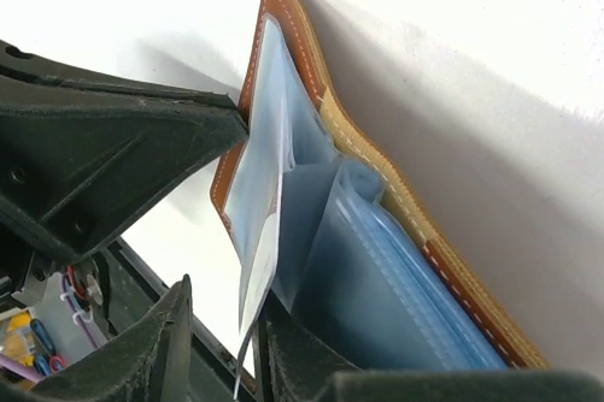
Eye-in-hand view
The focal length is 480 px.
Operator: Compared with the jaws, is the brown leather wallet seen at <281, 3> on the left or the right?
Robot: Right for the brown leather wallet seen at <281, 3>.
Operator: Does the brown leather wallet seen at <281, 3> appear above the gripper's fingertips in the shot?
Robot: Yes.
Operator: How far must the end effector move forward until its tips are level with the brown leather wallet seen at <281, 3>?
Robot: I'd say 60 mm.
